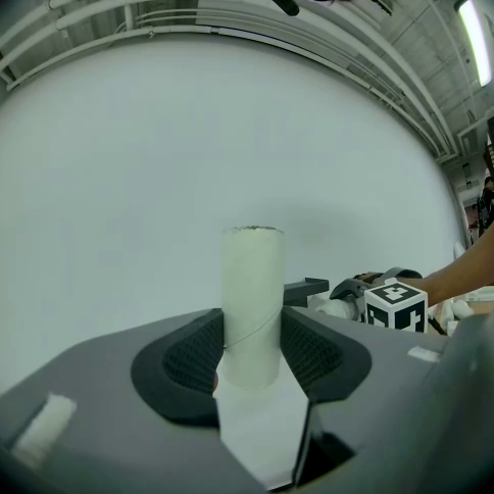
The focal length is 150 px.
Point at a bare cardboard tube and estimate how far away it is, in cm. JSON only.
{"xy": [253, 300], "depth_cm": 10.0}
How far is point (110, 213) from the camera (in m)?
0.268
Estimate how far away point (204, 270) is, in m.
0.308
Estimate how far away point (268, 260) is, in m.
0.105
